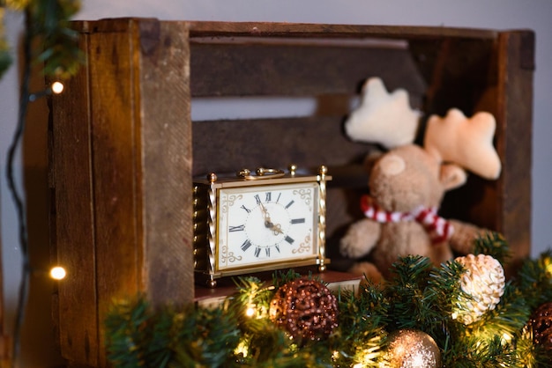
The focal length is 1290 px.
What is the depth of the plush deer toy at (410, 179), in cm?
186.1
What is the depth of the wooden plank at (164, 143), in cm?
147.8
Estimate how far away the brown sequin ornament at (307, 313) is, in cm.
152.4
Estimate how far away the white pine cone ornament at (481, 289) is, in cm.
166.1
